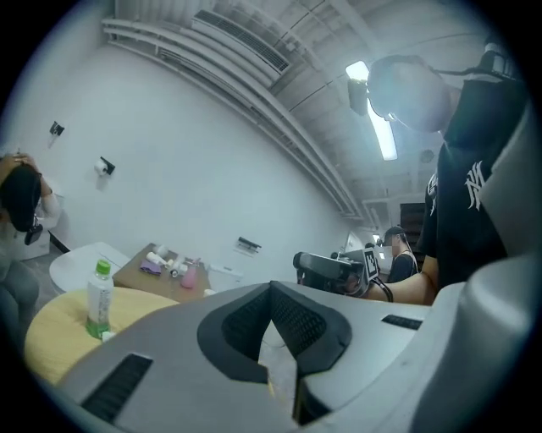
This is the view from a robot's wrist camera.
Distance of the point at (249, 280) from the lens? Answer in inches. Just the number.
59.7
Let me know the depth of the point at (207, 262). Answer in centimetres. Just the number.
124.1
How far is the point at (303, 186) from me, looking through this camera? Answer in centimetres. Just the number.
205.6
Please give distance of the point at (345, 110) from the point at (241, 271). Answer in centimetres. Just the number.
233.1
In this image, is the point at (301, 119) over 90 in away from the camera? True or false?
false
